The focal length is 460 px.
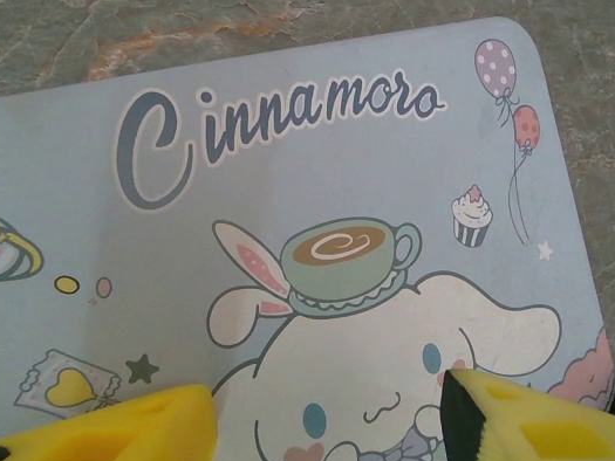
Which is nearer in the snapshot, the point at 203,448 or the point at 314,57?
the point at 203,448

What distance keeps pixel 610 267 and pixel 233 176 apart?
249 mm

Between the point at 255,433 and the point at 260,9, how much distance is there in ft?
0.505

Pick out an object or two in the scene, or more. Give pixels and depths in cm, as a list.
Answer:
- pale blue tin (337, 153): 11.3 cm

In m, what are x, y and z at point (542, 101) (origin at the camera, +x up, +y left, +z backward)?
(0.038, -0.069, -0.133)

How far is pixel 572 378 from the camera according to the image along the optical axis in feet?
0.453

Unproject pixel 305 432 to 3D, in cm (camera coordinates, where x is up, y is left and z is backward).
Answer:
(-4.7, 0.0, -10.7)

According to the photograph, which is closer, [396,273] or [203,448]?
[203,448]

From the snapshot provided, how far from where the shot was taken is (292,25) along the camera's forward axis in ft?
0.610

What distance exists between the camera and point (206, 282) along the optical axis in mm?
102

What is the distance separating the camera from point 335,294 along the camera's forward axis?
111 mm

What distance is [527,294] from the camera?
0.131m

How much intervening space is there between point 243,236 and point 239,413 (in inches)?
1.53

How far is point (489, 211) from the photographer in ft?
0.414

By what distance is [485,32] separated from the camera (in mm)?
118

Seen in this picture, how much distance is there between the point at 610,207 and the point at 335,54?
0.742 ft

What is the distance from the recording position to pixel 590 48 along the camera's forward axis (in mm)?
260

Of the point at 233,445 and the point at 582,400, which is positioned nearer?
the point at 233,445
